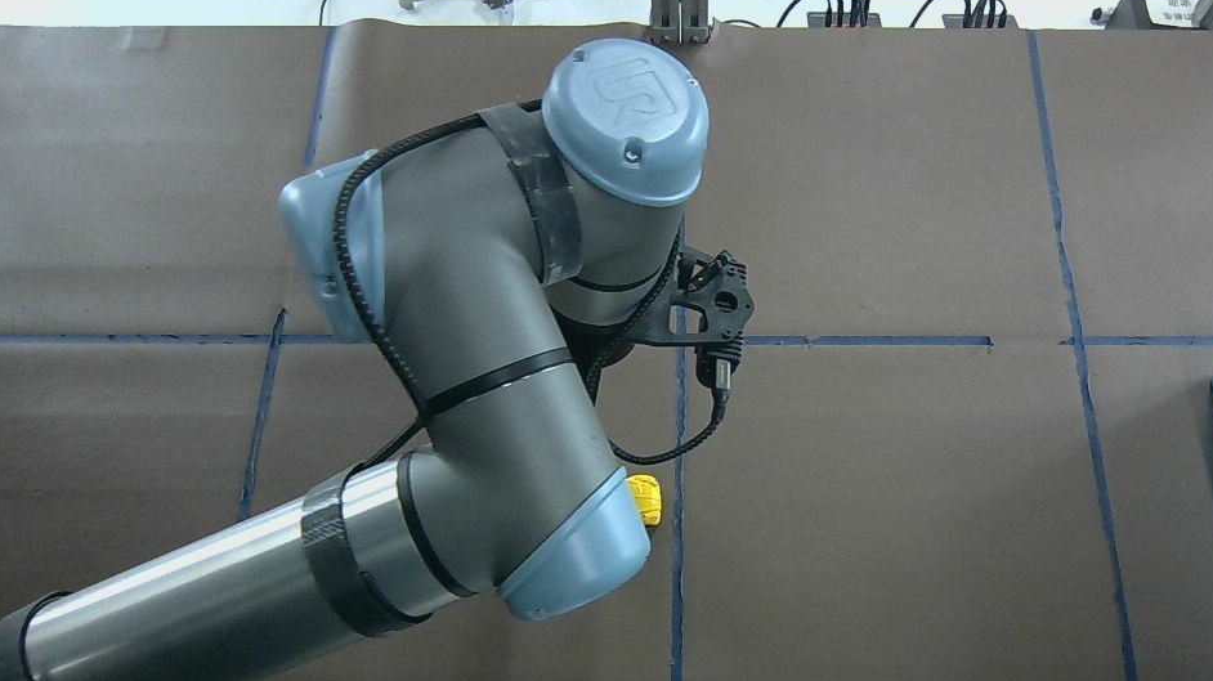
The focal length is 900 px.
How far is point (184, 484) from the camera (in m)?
0.84
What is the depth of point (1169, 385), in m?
0.89
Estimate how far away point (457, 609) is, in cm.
79.9
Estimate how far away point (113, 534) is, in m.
0.82
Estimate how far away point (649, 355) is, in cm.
88.9
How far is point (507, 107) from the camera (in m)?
1.00
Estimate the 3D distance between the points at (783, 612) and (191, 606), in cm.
50.5
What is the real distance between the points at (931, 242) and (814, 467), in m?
0.28
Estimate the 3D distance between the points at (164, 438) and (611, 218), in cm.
64.0
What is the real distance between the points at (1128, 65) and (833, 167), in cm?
37.1
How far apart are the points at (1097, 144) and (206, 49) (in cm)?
100.5
